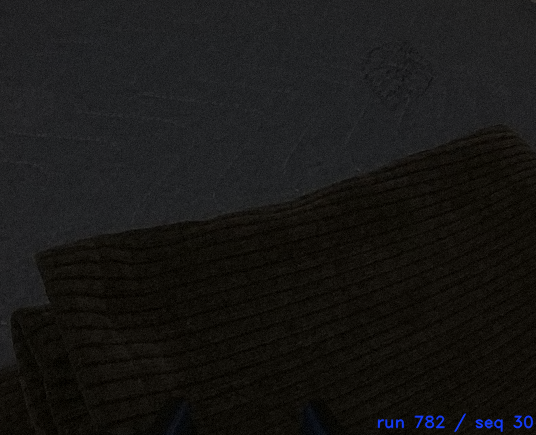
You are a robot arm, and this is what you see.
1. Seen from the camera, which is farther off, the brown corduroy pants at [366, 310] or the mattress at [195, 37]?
The mattress
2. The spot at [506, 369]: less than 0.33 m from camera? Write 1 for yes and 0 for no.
1
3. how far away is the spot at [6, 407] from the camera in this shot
0.155 m
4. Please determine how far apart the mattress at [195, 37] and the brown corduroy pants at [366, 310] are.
0.360 m
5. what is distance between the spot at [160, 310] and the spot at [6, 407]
0.069 m
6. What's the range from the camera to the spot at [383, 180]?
0.226 m
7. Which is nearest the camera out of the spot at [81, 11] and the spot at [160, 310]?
The spot at [160, 310]
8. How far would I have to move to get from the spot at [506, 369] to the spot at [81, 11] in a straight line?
0.514 m
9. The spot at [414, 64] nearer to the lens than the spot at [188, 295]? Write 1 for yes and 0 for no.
0
